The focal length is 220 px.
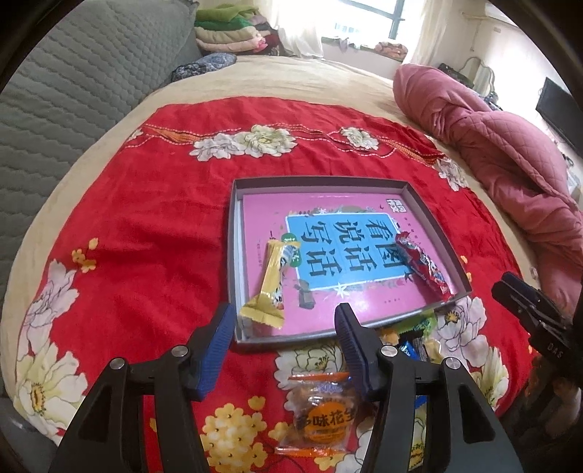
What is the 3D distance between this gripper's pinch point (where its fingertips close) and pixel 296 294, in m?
0.111

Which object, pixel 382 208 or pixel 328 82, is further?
pixel 328 82

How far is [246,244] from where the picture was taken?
0.274 meters

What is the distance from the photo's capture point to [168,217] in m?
0.269

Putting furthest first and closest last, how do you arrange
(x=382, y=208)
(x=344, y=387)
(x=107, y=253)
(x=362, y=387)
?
(x=382, y=208) > (x=107, y=253) > (x=344, y=387) > (x=362, y=387)

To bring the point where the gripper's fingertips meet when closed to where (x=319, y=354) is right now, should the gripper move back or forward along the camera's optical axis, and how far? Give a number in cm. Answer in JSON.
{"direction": "forward", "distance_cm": 6.9}

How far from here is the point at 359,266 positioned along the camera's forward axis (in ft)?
0.879

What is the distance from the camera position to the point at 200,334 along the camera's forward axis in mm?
87

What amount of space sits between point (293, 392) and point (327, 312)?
94mm

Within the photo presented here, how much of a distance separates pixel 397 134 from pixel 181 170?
51.6 cm

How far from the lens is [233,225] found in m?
0.273

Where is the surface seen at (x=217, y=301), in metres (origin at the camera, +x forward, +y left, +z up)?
(0.227, 0.074, -0.055)

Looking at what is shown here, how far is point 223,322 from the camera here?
0.099m

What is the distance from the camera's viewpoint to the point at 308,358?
0.639 feet

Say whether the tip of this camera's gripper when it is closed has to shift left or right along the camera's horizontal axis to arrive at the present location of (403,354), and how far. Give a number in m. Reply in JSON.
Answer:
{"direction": "right", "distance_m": 0.045}

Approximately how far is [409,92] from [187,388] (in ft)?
3.057

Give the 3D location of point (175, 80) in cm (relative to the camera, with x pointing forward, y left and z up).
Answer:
(78.4, 55.8, 84.8)

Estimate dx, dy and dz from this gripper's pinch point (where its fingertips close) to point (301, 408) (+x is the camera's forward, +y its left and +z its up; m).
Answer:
(0.021, -0.013, -0.097)

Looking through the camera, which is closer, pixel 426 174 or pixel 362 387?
pixel 362 387

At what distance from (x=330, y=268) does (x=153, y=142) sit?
0.437m

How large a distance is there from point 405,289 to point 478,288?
6.20 inches

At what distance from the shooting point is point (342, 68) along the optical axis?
43.41 inches

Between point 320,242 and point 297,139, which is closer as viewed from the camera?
point 320,242

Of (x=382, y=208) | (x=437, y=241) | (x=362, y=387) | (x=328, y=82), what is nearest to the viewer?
(x=362, y=387)

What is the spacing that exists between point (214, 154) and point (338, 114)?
380mm

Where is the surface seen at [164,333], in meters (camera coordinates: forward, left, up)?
(0.186, 0.120, -0.083)

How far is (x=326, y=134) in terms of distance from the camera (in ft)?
1.476
